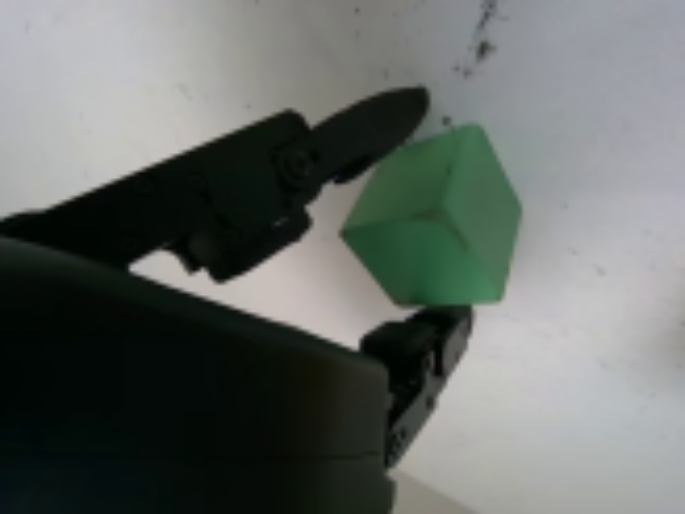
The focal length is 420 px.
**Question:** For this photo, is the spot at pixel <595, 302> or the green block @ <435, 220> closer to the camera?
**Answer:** green block @ <435, 220>

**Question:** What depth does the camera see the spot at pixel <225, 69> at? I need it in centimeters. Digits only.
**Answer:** 18.8

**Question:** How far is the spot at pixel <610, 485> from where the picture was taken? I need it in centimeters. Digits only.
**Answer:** 35.5

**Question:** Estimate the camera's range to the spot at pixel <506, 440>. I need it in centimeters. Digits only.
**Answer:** 37.2

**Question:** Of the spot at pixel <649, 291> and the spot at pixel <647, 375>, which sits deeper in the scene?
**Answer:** spot at pixel <647, 375>

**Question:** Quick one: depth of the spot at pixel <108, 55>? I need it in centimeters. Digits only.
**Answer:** 21.2

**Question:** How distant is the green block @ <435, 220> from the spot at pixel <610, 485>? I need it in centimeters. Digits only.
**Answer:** 35.8

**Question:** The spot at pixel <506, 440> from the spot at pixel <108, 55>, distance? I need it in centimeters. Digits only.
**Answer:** 40.6

